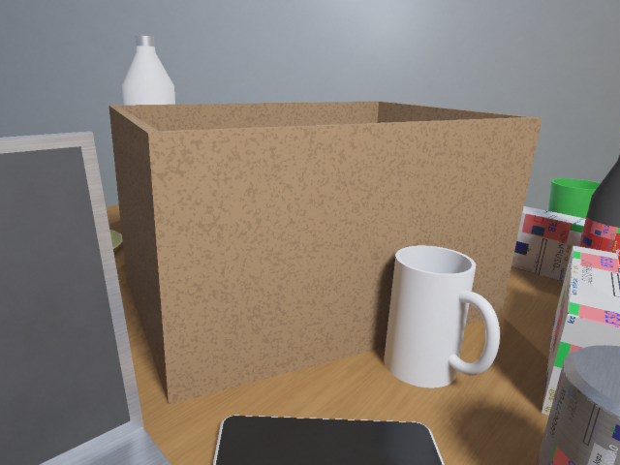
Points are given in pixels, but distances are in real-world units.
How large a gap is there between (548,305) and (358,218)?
0.313 metres

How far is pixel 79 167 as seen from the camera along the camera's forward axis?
278 mm

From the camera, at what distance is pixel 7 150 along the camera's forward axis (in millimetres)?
250

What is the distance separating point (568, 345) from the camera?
36.5cm

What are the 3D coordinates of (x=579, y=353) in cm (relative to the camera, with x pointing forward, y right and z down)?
(27.6, 15.3, 6.9)

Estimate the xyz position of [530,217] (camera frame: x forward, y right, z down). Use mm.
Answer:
(649, 297, -20)

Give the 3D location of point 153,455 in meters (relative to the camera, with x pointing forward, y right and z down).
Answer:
(0.303, -0.107, 0.152)

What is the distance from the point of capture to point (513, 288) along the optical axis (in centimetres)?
61.4

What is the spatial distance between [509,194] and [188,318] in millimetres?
341

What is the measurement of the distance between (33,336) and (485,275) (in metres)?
0.430

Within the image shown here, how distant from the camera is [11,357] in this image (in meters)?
0.261

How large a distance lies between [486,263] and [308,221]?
229 millimetres

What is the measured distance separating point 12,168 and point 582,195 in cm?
68.3

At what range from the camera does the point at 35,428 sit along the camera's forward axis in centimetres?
27.4

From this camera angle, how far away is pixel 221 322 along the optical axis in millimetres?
366

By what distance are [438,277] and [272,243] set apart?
0.444 feet

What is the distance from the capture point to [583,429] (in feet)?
0.816

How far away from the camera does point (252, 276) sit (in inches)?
14.44
